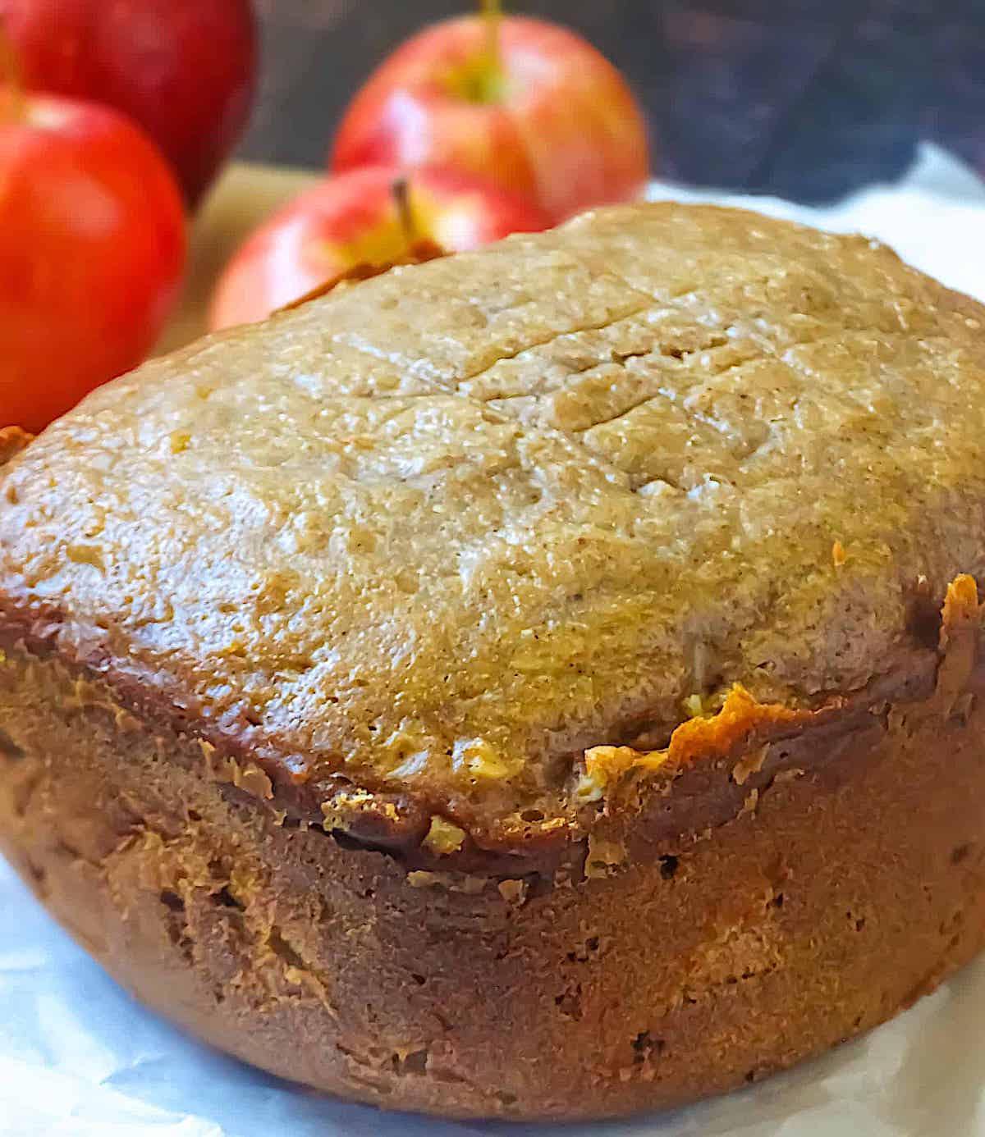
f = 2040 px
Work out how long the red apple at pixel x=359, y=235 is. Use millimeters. Around 69 mm
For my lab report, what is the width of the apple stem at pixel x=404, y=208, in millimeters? Around 3 mm
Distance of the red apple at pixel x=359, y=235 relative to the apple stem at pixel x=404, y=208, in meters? Around 0.012 m
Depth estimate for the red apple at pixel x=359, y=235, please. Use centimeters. Around 45.4 cm
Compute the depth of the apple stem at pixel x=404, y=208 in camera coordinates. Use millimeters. Around 450 mm
